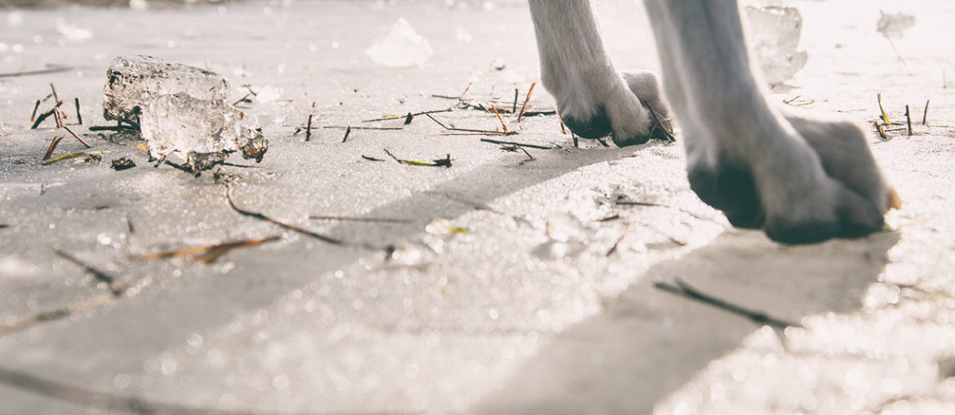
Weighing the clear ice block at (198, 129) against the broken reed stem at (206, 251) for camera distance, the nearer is the broken reed stem.
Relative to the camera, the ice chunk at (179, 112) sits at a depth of 41 centimeters.
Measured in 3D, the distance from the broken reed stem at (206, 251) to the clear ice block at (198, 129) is 13 centimeters.
